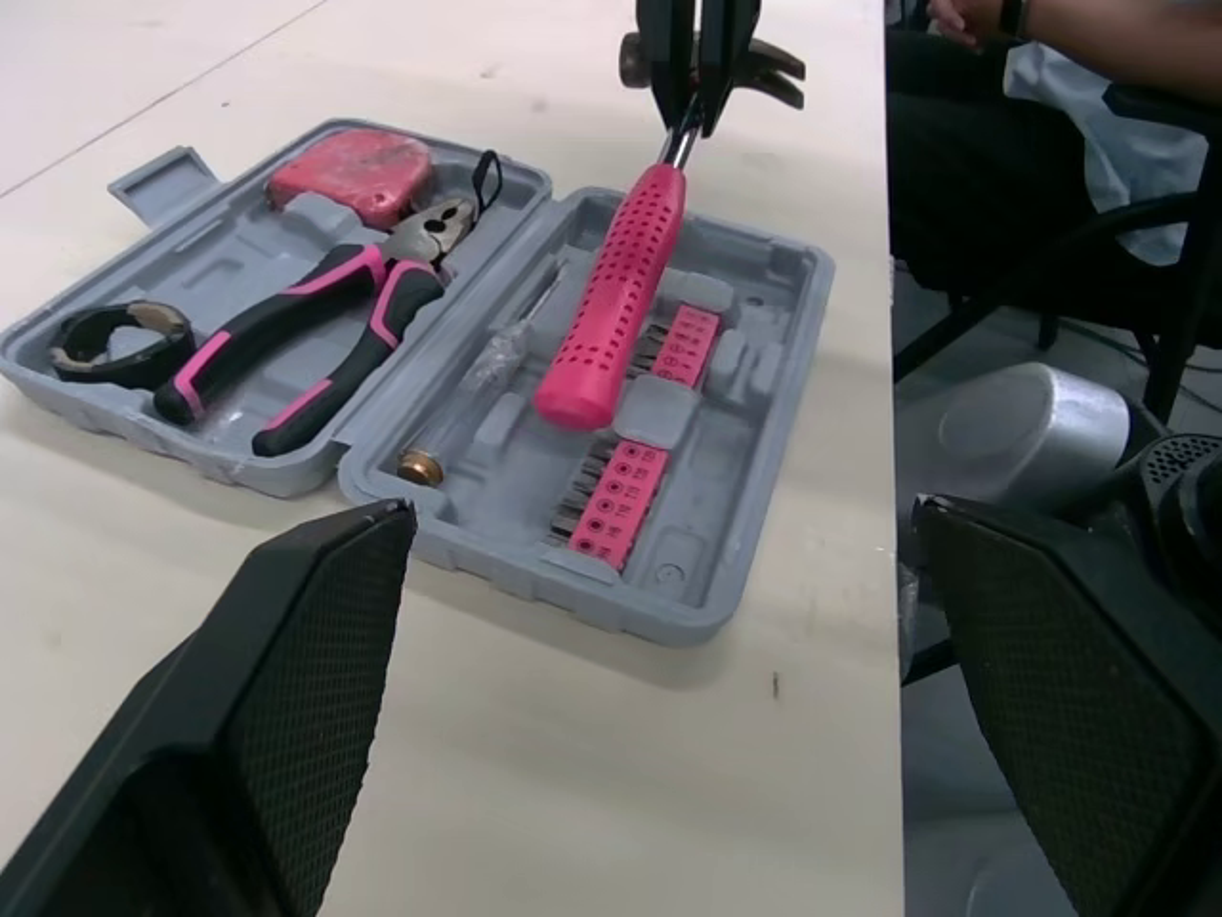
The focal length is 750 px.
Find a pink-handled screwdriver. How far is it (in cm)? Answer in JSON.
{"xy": [579, 390], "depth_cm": 19.9}
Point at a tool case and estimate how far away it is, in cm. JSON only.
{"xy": [218, 249], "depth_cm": 28.9}
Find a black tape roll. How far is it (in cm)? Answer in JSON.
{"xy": [79, 348], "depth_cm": 24.2}
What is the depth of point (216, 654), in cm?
6.2
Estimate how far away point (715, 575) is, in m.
0.20
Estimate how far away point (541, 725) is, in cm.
18.4
